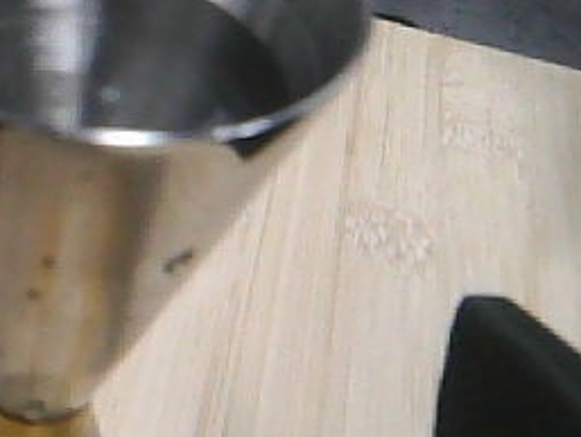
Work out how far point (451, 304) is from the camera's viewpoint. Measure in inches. 9.4 inches
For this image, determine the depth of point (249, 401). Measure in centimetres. 20.8 centimetres
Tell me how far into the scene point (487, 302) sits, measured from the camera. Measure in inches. 4.7 inches
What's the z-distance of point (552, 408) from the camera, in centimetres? 10.0 centimetres
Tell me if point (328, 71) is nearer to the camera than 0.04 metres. no
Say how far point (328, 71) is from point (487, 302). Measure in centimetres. 3.1 centimetres
